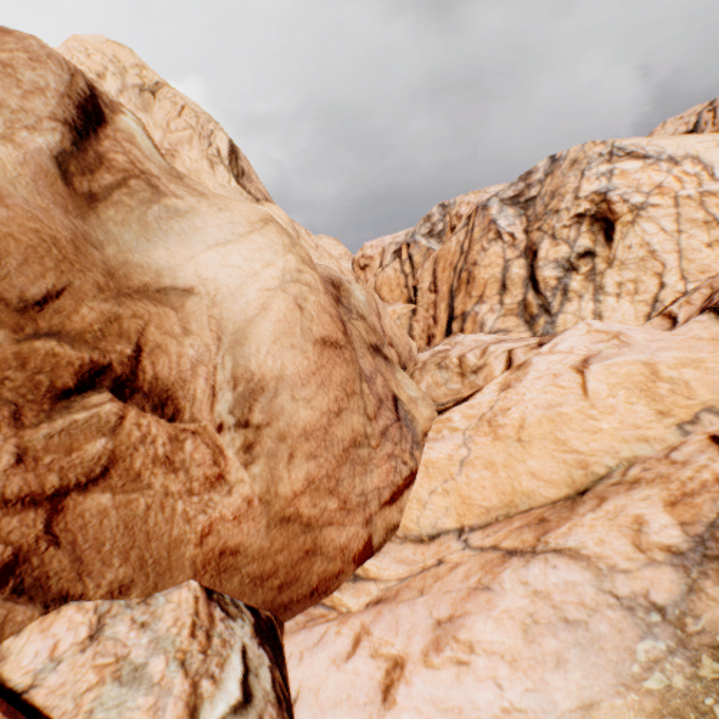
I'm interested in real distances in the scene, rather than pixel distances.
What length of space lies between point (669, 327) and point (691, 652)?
33.8 feet

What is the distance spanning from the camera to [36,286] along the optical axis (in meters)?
5.61

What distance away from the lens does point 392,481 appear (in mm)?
9708

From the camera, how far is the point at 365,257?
49.8 meters

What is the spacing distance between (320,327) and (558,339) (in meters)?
7.10

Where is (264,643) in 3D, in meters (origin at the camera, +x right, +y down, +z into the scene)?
(-1.33, 3.99, 6.82)

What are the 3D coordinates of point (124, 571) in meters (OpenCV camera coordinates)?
(-2.92, 2.62, 5.97)

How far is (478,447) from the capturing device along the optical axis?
10449 mm

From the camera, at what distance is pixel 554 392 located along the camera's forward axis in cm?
1029

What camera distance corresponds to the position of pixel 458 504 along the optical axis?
9808 mm

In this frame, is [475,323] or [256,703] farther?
[475,323]

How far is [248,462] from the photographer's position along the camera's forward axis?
701 cm

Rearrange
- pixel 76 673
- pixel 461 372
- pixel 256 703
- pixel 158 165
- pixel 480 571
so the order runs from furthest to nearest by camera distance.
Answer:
1. pixel 461 372
2. pixel 158 165
3. pixel 480 571
4. pixel 256 703
5. pixel 76 673

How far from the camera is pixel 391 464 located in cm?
962

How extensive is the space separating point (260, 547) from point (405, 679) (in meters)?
2.68

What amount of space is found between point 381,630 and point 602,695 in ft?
9.75

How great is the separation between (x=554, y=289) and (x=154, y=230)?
63.0ft

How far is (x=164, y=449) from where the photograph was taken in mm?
6240

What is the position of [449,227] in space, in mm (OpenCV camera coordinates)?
(7721, -11292, 38180)

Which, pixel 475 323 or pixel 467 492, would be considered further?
pixel 475 323

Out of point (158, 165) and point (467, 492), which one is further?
point (467, 492)

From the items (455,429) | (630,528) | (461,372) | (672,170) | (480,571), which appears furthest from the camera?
(672,170)

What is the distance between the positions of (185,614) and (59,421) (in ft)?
9.51
